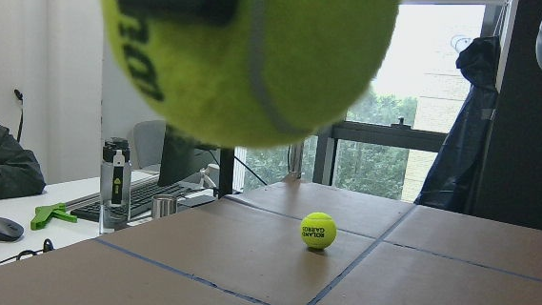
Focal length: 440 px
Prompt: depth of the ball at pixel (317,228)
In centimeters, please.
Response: 79.9 cm.

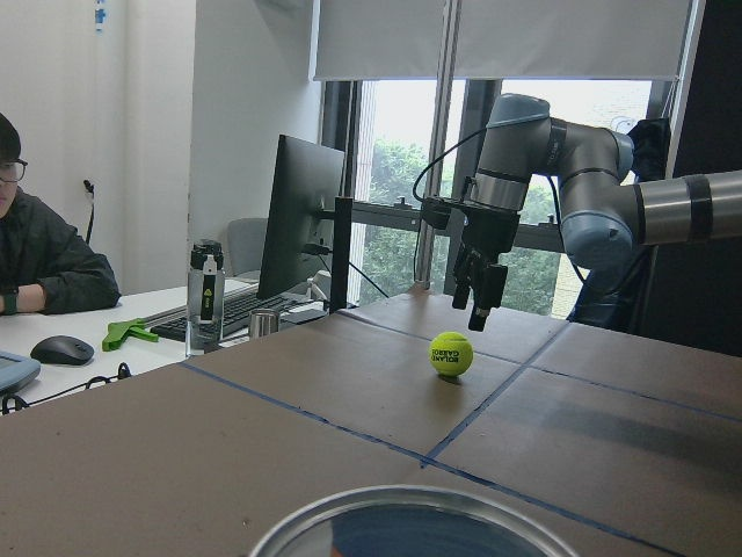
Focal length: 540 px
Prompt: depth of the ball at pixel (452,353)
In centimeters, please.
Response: 80.1 cm.

